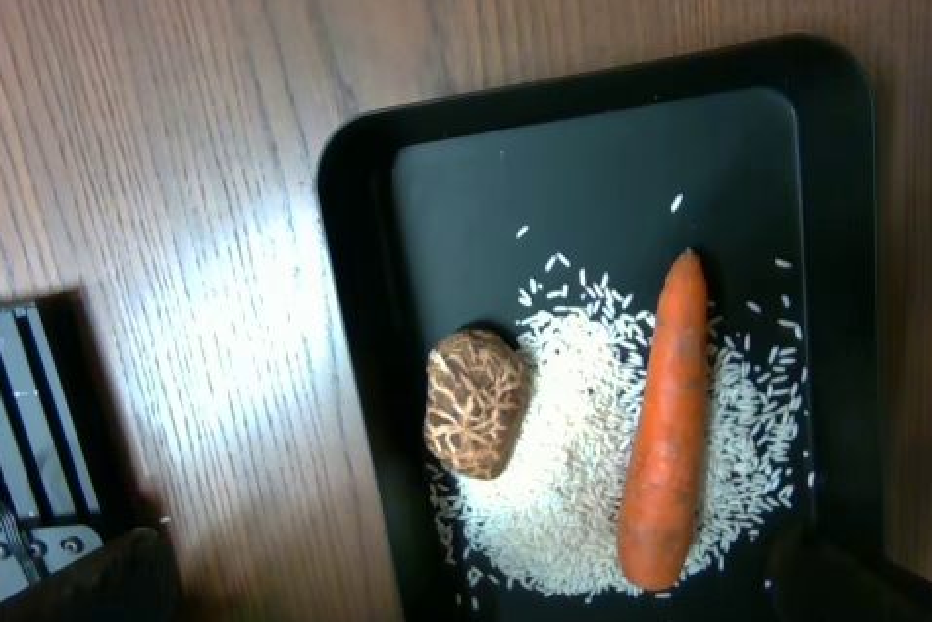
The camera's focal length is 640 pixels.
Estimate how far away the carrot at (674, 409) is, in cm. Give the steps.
Physical size ≈ 13.3 cm
Opposite edges: (645, 587), (699, 262)
Size in pixels = √((699 − 645)² + (587 − 262)²) = 329 px
Distance = focal length × physical size ÷ size in pixels = 640 × 13.3 ÷ 329 = 25.9 cm
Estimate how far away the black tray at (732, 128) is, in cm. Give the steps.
Physical size ≈ 18.9 cm
Opposite edges: (368, 431), (875, 341)
Size in pixels = √((875 − 368)² + (431 − 341)²) = 515 px
Distance = focal length × physical size ÷ size in pixels = 640 × 18.9 ÷ 515 = 23.5 cm
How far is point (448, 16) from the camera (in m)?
0.246
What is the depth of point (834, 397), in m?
0.246
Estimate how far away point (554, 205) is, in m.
0.254
